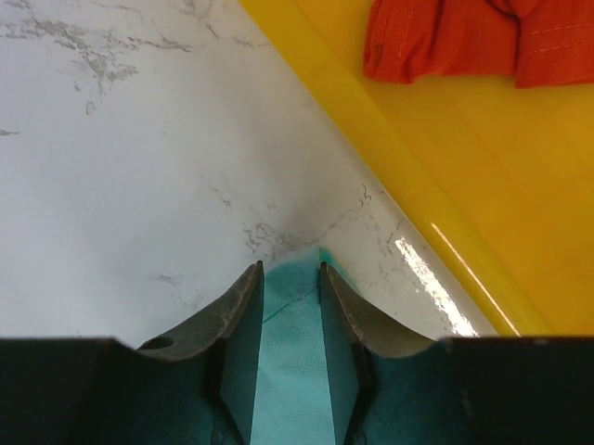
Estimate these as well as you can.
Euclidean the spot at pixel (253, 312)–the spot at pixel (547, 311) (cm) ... 12.8
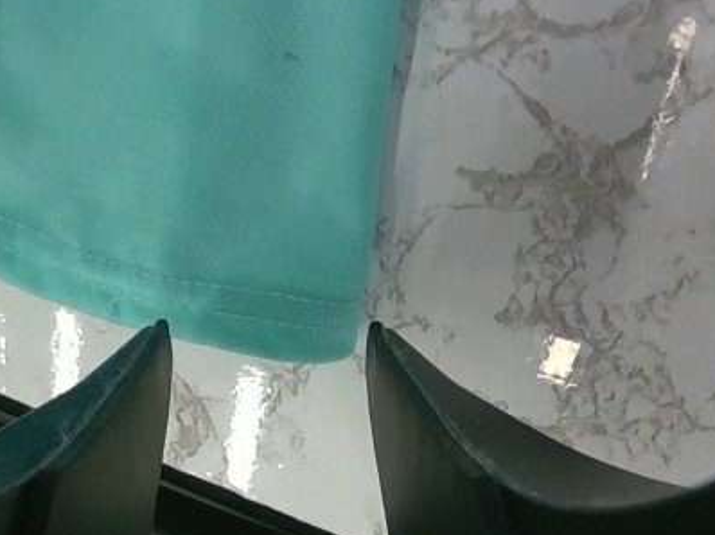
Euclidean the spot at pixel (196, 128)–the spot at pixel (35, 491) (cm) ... 10.6
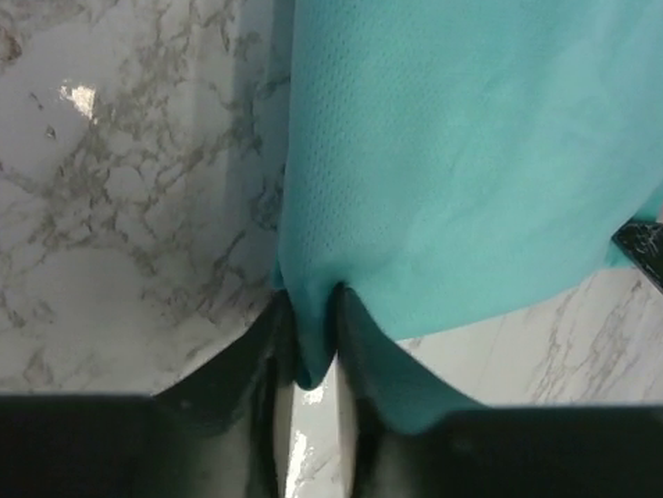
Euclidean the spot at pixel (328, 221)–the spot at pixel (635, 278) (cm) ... 29.0
